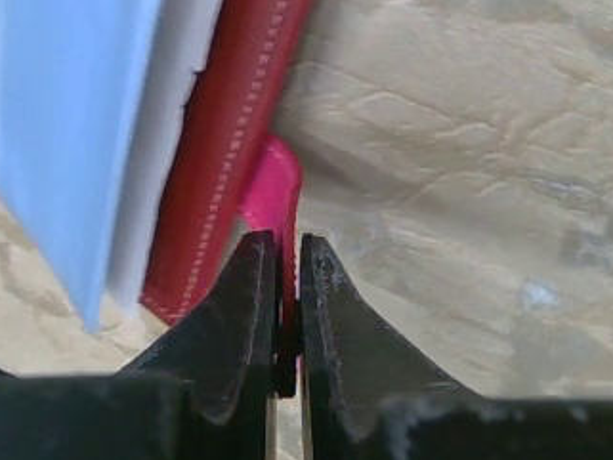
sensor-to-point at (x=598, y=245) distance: 151 mm
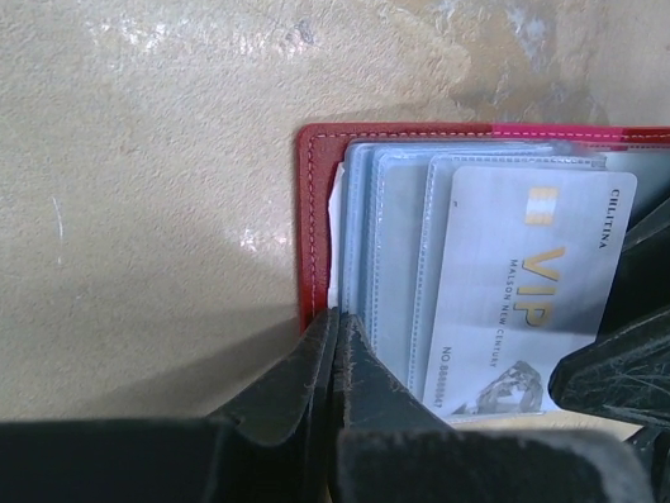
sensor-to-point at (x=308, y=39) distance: 125 mm
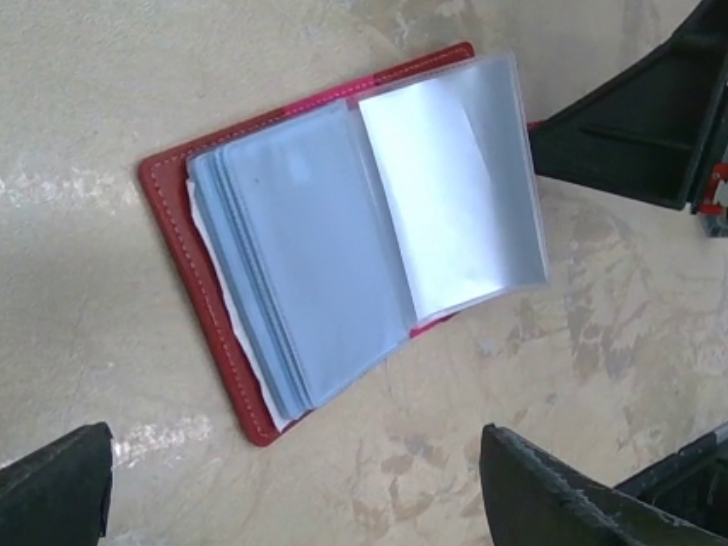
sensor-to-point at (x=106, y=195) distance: 192 mm
